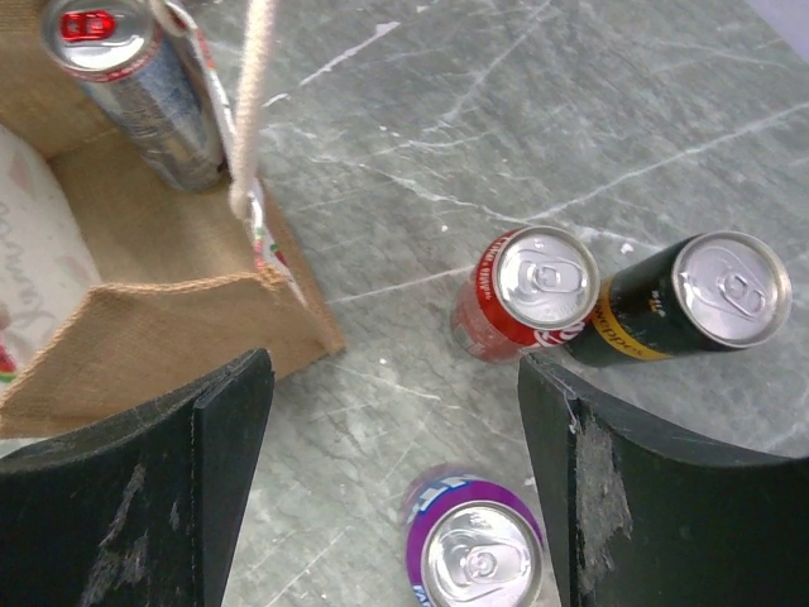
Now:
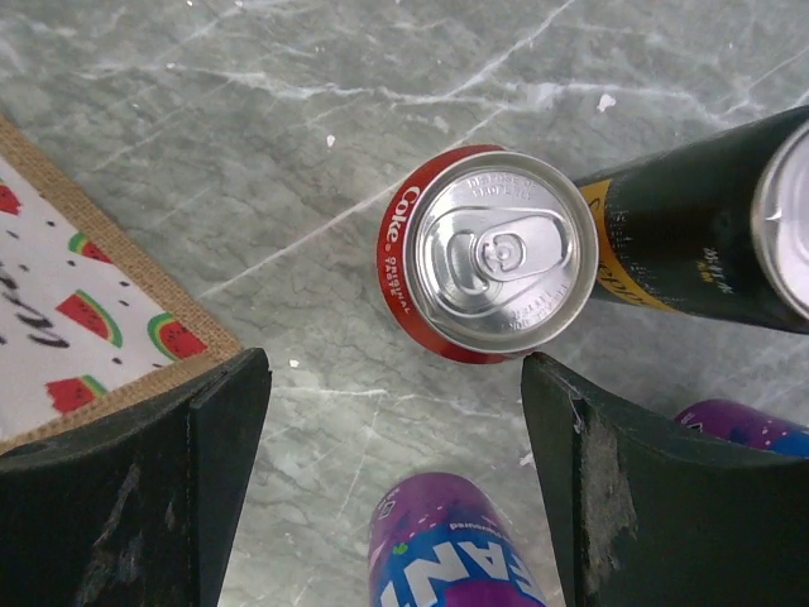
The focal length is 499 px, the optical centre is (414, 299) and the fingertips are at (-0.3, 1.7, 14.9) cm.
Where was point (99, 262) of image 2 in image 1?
[281, 264]
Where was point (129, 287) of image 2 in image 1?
[292, 284]
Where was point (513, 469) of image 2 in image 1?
[519, 486]
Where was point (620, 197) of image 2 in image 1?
[617, 282]
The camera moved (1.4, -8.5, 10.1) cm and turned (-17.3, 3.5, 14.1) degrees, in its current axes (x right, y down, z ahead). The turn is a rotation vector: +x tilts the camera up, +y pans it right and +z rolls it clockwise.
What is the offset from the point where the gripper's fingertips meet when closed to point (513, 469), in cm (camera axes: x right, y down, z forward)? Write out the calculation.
Same point in image 1: (519, 486)
Lens distortion: small
With the camera's turn undone = (519, 486) rotated by (17.3, -3.5, -14.1) degrees = (504, 303)
Parallax in y = 303 − 469 = -166 px
Pixels from centre = 303 − 299 = 4 px
Depth = (focal length × move down − pixels from centre × move ahead) / parallax = (499 × (-8.5) − 4 × 10.1) / (-166) = (-4241.5 − 40.4) / (-166) = -4281.9 / (-166) = 25.8 cm
Right of the camera = (x − centre x) × depth / focal length = (513 − 414) × 25.8 / 499 = 5.1 cm
Down from the camera = (y − centre y) × depth / focal length = (469 − 299) × 25.8 / 499 = 8.8 cm
From the fingertips = (right, down, depth) − fingertips = (5.1, 8.8, 25.8) − (-0.3, 1.7, 14.9) = (5.4, 7.1, 10.9) cm
Would closing now pinch that exact spot? no
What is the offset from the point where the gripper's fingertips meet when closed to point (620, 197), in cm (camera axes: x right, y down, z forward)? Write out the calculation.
Same point in image 1: (617, 282)
Lens distortion: small
With the camera's turn undone = (617, 282) rotated by (17.3, -3.5, -14.1) degrees = (566, 79)
Parallax in y = 79 − 197 = -118 px
Pixels from centre = 79 − 299 = -220 px
Depth = (focal length × move down − pixels from centre × move ahead) / parallax = (499 × (-8.5) − (-220) × 10.1) / (-118) = (-4241.5 − (-2222)) / (-118) = -2019.5 / (-118) = 17.1 cm
Right of the camera = (x − centre x) × depth / focal length = (620 − 414) × 17.1 / 499 = 7.1 cm
Down from the camera = (y − centre y) × depth / focal length = (197 − 299) × 17.1 / 499 = -3.5 cm
From the fingertips = (right, down, depth) − fingertips = (7.1, -3.5, 17.1) − (-0.3, 1.7, 14.9) = (7.4, -5.2, 2.2) cm
Would closing now pinch that exact spot? no
